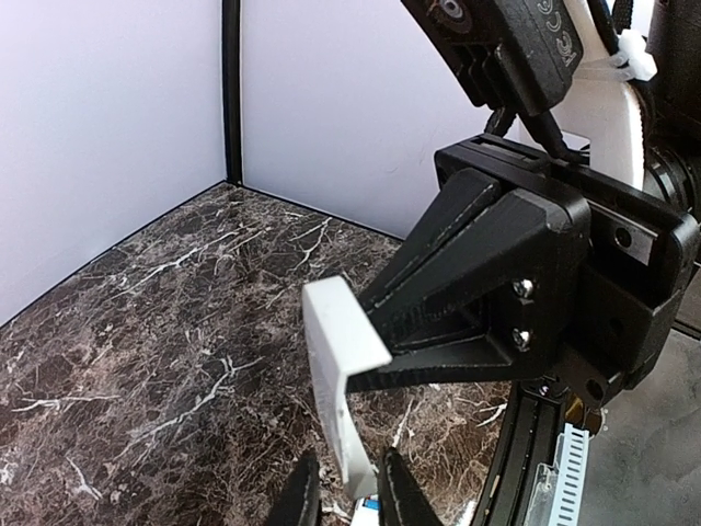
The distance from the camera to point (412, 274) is 10.5 centimeters.
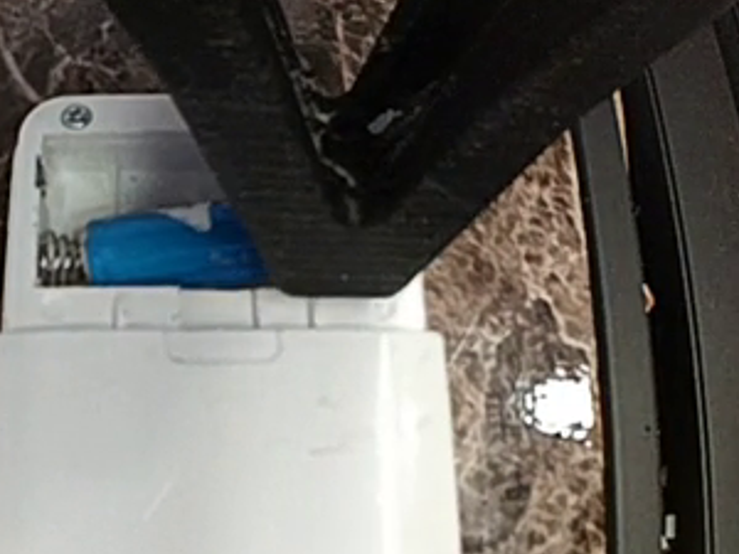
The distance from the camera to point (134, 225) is 10.0 centimeters.
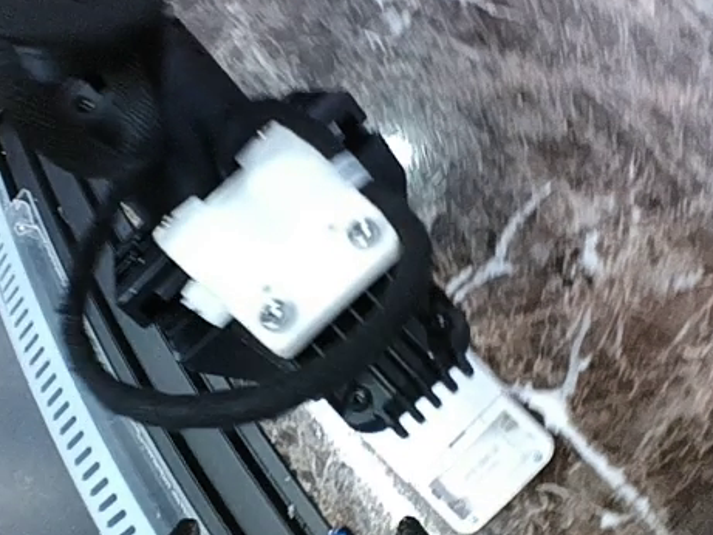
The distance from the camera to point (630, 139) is 22.8 centimeters.
